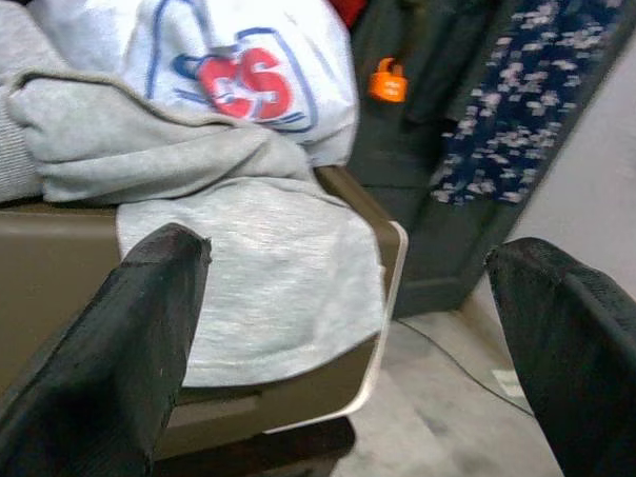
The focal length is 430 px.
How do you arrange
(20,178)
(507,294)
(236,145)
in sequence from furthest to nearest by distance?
(236,145) > (20,178) > (507,294)

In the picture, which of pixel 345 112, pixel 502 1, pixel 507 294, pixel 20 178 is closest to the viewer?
pixel 507 294

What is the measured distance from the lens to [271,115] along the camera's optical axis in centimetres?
37.0

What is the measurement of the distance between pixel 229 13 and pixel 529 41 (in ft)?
2.493

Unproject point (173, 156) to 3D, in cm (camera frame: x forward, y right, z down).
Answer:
(29.5, -10.1, -5.7)

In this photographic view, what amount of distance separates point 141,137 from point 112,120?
0.87 inches

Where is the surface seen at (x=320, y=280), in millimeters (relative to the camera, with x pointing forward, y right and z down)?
(310, 2, 30)

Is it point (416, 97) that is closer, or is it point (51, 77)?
point (51, 77)

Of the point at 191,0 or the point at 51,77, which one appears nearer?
the point at 51,77

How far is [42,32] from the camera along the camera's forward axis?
1.108 ft

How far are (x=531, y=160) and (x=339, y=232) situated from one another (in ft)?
3.237

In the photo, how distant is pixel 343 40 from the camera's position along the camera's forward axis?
1.505ft

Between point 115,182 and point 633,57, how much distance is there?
1.299m

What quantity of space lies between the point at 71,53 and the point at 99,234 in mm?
170

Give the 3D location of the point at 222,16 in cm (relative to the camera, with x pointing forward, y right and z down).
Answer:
(34.0, -7.7, -17.9)

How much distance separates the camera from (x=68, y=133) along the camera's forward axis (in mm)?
254

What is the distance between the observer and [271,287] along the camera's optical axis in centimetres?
29.0

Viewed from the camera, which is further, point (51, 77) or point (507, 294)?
point (51, 77)

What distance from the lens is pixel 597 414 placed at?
6.7 centimetres

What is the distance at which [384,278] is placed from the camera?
0.378 m

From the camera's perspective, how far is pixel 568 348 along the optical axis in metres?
0.073

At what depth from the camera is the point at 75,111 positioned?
254 mm

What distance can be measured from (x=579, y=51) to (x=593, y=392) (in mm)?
1139
